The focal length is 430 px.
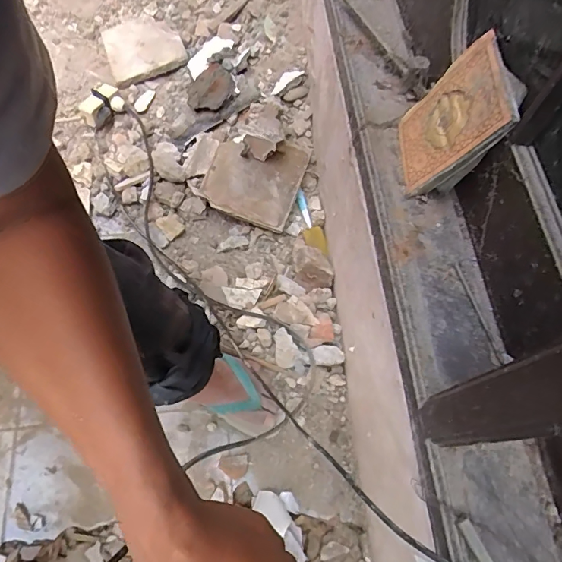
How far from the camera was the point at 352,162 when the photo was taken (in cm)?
65.3

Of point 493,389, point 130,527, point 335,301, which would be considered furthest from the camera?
point 335,301

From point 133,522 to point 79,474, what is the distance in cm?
60.8

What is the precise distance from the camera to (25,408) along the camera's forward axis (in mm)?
818

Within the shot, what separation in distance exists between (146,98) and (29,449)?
83.9 centimetres

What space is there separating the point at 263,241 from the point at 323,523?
567 mm

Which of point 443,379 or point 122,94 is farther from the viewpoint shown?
point 122,94

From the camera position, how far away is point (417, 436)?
0.474 meters

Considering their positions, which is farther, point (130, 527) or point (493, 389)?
point (493, 389)

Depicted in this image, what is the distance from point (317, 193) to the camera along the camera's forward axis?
0.972m

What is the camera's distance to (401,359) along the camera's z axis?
0.507 metres

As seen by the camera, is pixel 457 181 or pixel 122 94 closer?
pixel 457 181

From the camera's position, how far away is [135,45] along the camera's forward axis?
3.636 ft

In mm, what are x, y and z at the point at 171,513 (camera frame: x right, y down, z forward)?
(-70, 148, 274)

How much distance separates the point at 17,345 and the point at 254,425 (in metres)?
0.564

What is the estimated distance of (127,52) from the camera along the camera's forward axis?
1114 millimetres

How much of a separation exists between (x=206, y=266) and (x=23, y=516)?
56.2 cm

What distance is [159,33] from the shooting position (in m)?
1.127

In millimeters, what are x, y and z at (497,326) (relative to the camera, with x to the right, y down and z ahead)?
(249, 52, 498)

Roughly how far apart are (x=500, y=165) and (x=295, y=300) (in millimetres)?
462

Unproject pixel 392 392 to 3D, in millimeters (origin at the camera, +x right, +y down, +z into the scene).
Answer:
(140, 141, 544)

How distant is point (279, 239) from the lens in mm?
942

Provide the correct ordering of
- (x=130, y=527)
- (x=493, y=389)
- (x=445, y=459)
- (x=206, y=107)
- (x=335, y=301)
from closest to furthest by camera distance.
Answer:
(x=130, y=527)
(x=493, y=389)
(x=445, y=459)
(x=335, y=301)
(x=206, y=107)
